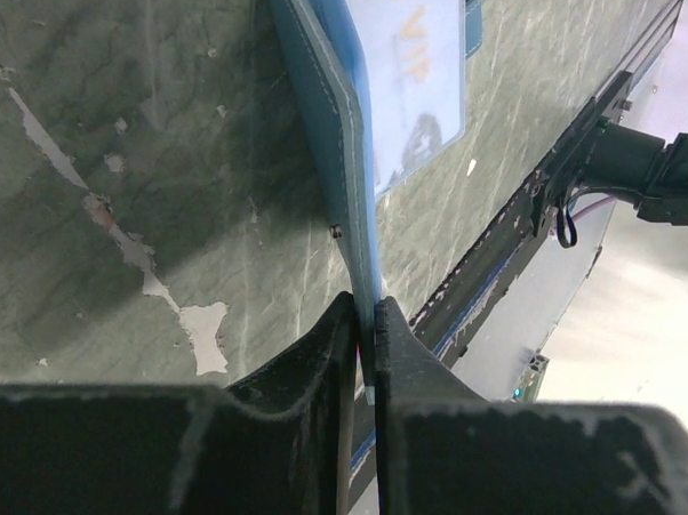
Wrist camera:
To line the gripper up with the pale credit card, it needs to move 1.1 centimeters to the right.
